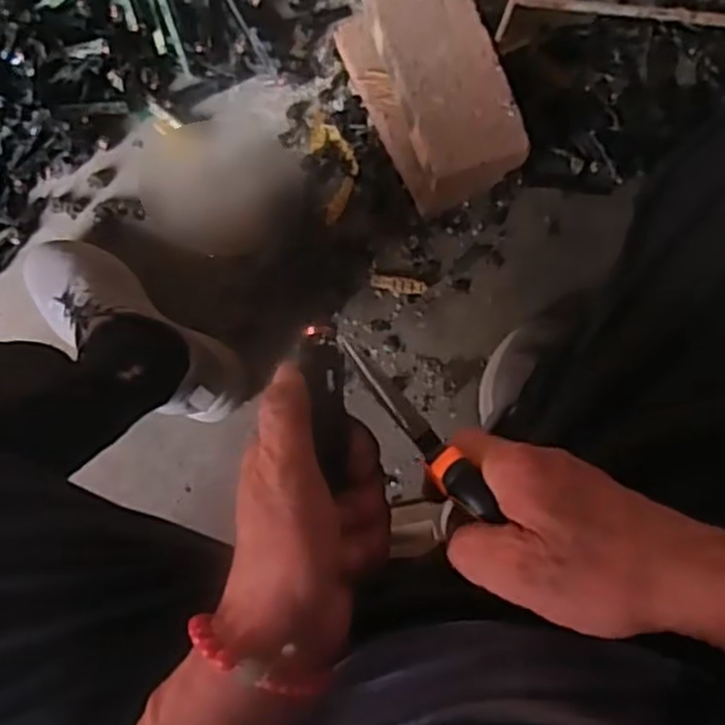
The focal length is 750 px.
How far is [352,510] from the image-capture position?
0.311m

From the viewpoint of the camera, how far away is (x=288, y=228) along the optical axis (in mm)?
804

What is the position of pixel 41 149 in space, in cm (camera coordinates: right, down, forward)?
(-33.6, -22.1, 78.2)

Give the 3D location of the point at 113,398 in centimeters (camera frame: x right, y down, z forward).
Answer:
(-20.8, 3.1, 61.6)

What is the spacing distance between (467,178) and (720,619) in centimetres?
55.6

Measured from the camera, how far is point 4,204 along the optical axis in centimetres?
79.5

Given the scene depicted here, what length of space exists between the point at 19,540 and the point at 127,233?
472 mm

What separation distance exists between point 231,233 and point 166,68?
0.187 metres

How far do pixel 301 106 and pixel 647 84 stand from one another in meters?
0.372

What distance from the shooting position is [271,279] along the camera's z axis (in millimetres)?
805

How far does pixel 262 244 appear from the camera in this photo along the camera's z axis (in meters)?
0.806

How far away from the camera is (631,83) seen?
2.736 ft

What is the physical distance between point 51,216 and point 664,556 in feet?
2.386

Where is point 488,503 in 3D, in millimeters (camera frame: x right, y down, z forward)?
(52, 60, 318)

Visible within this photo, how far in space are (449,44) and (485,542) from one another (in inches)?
23.46

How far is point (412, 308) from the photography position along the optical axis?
81.0 centimetres

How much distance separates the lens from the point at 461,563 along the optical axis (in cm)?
30.6

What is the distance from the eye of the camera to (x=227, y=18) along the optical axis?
0.810 metres
